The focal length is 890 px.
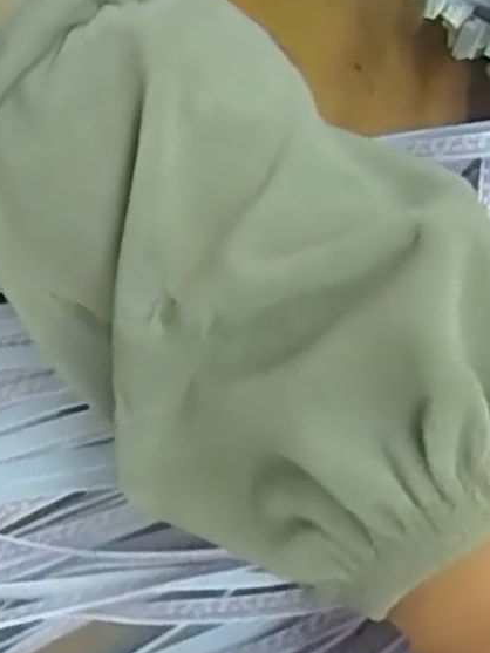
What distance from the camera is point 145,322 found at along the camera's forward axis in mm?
209

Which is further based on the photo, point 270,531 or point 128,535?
point 128,535

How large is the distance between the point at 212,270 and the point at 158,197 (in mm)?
24

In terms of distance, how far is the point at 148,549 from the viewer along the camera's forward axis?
0.264 meters

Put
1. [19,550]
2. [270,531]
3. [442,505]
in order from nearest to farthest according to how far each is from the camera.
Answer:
[442,505]
[270,531]
[19,550]

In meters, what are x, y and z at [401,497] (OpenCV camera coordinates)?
(0.032, 0.034, 0.192)

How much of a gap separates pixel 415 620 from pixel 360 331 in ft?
0.208

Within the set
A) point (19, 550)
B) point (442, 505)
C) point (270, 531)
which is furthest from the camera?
point (19, 550)

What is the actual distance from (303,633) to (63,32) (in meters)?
0.178

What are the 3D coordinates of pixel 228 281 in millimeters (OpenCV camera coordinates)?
(-4, -11, 206)

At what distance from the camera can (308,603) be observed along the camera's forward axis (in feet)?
0.855

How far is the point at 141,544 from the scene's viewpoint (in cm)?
26.4

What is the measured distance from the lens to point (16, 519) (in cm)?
26.7

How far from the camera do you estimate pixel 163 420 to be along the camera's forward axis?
0.221 m

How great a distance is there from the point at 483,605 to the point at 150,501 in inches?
3.25

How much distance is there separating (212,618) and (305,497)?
7.3 cm

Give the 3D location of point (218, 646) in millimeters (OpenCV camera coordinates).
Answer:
(-8, 87, 260)

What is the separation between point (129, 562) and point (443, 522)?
106 mm

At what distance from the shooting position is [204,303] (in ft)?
0.675

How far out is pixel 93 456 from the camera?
10.81 inches

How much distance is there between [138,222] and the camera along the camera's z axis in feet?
0.697

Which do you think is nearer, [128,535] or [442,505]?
[442,505]

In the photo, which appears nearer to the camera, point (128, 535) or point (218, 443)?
point (218, 443)
